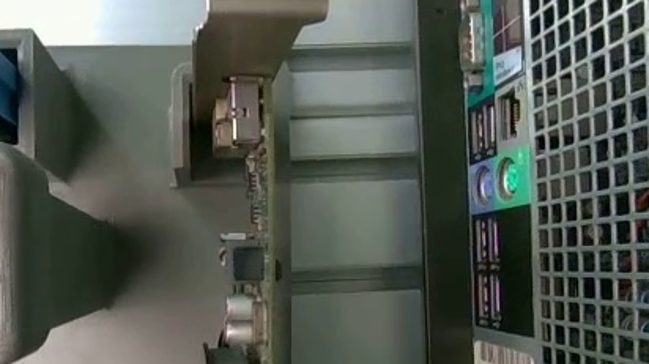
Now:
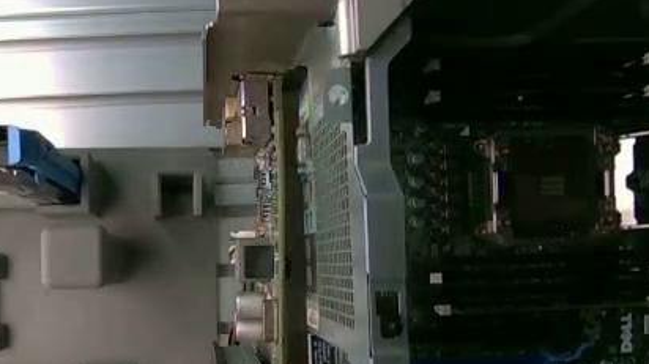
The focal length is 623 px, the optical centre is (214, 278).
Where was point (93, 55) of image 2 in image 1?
out of view
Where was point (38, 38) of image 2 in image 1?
out of view
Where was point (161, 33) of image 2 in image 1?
out of view
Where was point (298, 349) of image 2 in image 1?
out of view
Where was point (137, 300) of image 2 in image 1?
[140, 341]
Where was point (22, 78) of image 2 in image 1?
out of view
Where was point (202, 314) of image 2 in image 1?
out of view
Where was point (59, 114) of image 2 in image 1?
out of view
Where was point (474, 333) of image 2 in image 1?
out of view
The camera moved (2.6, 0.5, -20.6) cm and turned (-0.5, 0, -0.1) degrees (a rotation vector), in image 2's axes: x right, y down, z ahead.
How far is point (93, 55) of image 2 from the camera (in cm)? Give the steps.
Match in image 1: out of view, so can't triangulate
Estimated depth ≈ 42.5 cm
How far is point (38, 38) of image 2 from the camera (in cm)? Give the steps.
Match in image 1: out of view, so can't triangulate
Estimated depth ≈ 42.4 cm
